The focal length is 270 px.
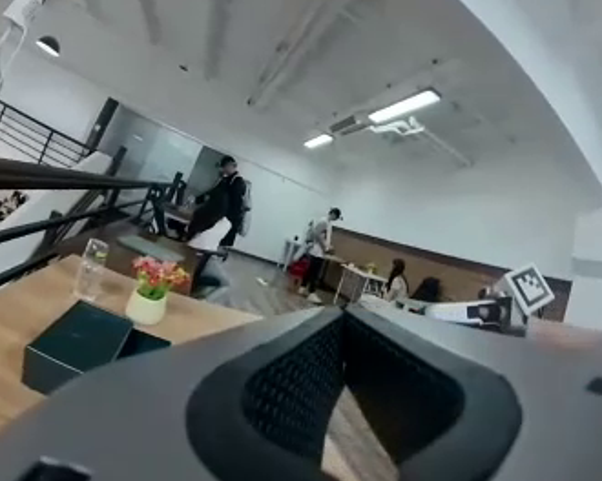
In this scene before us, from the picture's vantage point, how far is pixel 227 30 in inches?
136.46

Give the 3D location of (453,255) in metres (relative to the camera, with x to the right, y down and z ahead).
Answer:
(2.013, 0.282, 3.422)

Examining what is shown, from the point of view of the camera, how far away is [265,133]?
607.2cm

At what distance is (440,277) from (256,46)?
446.3 cm

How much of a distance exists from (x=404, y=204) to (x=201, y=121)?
15.522ft

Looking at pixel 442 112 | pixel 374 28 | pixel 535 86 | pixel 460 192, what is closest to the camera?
pixel 535 86

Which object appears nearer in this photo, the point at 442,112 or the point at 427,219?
the point at 442,112

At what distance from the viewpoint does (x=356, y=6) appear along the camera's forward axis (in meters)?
2.089

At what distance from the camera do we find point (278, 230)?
651.5cm

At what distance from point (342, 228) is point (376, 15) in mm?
4561

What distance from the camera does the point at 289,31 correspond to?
2.994 meters

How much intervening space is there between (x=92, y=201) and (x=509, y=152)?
700.9 cm

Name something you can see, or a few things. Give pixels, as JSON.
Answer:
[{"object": "box", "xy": [77, 347]}]

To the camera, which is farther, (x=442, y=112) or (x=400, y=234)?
(x=400, y=234)

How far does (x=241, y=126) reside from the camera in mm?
5947

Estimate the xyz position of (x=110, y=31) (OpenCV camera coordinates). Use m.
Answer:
(-4.545, -4.341, 4.500)

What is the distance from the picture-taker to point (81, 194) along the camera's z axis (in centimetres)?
424.2

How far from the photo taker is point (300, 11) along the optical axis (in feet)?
8.317
